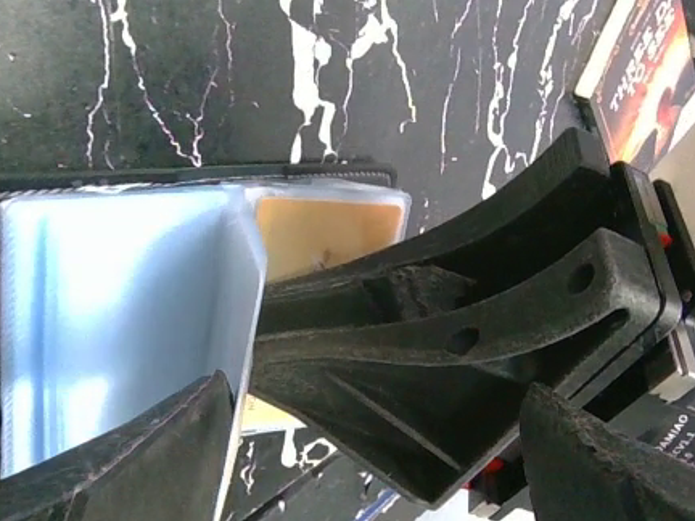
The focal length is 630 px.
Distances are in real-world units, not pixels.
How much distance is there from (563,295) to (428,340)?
37 mm

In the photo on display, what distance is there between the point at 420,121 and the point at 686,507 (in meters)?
0.212

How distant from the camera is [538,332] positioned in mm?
138

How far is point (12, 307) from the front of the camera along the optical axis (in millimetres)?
150

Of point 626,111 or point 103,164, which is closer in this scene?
point 103,164

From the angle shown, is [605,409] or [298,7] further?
[298,7]

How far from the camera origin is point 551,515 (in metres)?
0.113

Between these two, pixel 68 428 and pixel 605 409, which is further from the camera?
pixel 68 428

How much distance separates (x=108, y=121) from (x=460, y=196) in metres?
0.192

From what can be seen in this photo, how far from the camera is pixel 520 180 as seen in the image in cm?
18.0

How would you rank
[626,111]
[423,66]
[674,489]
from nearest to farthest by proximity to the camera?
[674,489]
[423,66]
[626,111]

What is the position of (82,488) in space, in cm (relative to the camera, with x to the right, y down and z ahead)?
(-3.4, 3.0, 8.1)

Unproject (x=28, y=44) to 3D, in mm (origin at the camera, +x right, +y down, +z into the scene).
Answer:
(-67, -45, 138)

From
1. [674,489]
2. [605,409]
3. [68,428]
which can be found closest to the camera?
[674,489]

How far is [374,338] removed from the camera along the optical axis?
16.7 centimetres

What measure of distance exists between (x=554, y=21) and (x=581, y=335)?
0.237m

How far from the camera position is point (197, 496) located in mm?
120

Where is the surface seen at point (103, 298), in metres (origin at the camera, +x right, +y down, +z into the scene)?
(-0.062, 0.010, 0.162)

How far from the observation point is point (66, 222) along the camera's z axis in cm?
15.1

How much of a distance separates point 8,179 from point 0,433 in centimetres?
6.5

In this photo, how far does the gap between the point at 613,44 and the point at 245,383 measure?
32.0 cm

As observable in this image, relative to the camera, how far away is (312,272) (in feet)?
0.666

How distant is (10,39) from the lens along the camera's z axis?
0.135 metres
